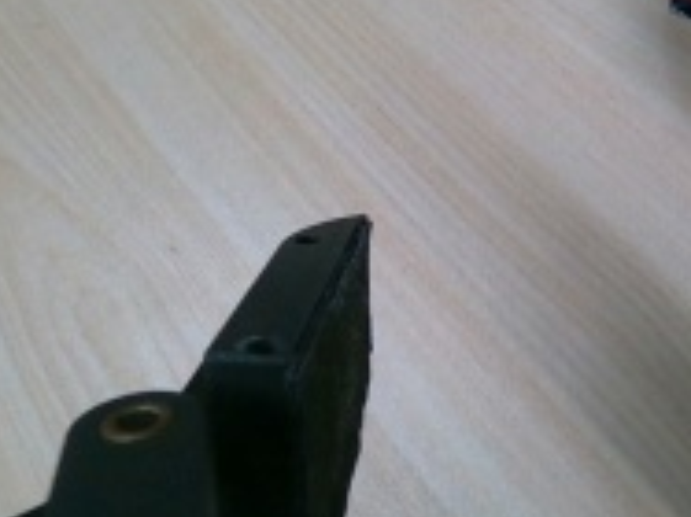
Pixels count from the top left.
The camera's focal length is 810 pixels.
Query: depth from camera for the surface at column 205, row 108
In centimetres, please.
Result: 20 centimetres
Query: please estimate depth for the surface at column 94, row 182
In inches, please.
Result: 8 inches
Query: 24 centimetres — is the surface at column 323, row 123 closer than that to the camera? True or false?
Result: True
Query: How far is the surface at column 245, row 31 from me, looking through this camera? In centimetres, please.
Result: 20 centimetres
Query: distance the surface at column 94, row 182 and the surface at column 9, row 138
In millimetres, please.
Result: 32 millimetres
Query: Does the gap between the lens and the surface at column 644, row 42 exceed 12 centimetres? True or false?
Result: True
